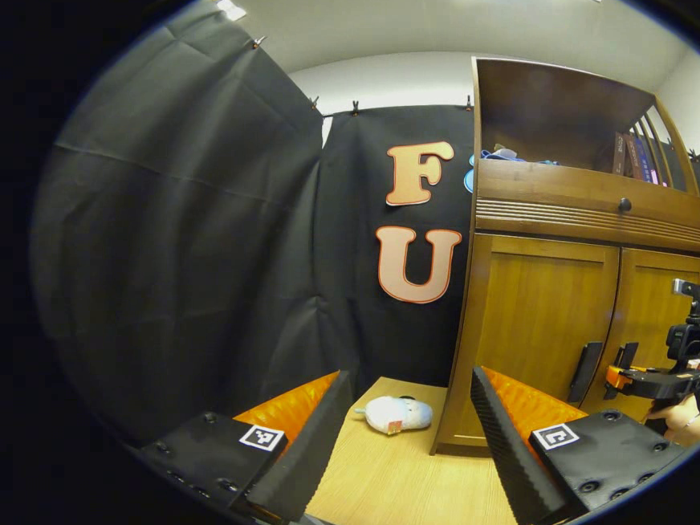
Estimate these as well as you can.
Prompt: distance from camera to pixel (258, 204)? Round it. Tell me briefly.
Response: 0.83 m, roughly.

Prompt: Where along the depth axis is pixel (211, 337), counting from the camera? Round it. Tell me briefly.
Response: Roughly 0.66 m.

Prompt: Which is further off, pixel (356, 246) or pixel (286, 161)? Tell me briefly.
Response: It would be pixel (356, 246).

